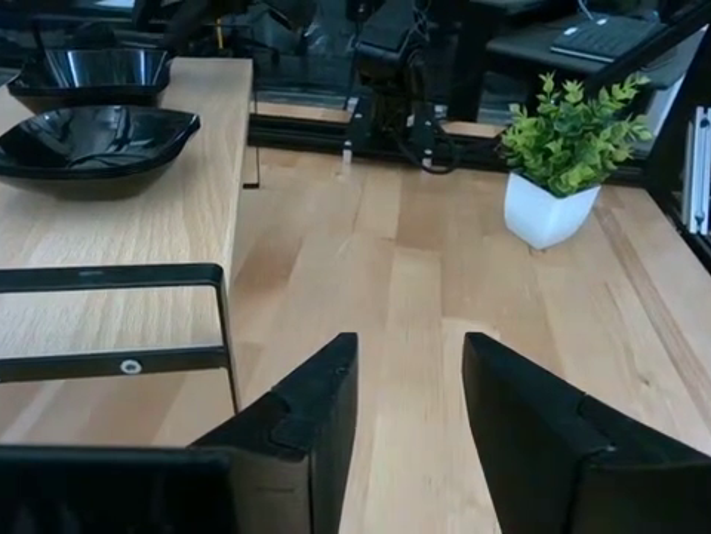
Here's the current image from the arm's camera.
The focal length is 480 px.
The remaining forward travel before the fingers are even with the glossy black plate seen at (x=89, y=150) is 0.161 m.
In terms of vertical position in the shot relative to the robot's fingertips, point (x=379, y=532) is further down.
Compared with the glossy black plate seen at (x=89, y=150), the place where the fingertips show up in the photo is lower.
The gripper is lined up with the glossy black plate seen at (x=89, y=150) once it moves 0.151 m to the left and 0.030 m up.
